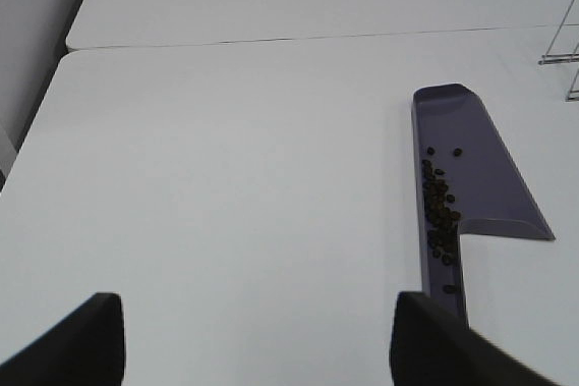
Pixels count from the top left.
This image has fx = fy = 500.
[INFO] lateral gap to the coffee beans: 17 cm right
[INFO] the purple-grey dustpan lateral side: right
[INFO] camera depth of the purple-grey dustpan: 50 cm
